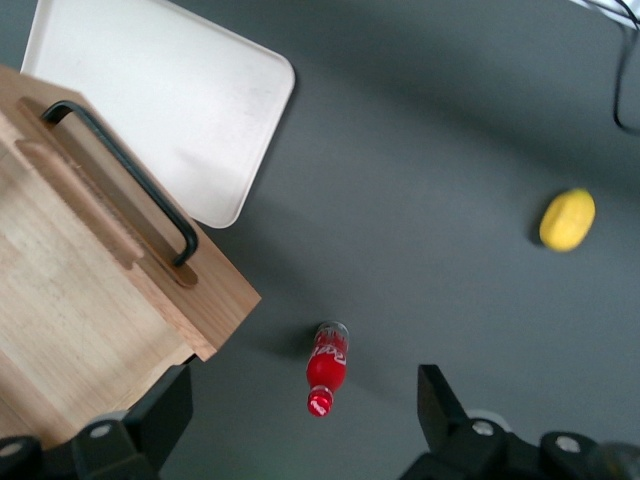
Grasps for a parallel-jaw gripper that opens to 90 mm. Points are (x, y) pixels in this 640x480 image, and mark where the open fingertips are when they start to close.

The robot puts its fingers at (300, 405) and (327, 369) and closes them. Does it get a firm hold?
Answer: Yes

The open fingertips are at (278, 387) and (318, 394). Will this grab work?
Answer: No

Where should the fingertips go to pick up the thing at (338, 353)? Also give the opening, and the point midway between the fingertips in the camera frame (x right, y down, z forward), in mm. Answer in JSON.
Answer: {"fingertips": [[301, 383], [343, 389]], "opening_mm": 50, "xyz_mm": [-3, 177, 465]}

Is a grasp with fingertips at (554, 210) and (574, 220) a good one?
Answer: No

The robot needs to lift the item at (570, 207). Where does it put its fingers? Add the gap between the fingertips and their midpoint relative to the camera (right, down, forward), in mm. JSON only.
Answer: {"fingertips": [[528, 217], [587, 237]], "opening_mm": 89, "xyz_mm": [329, -18, 539]}

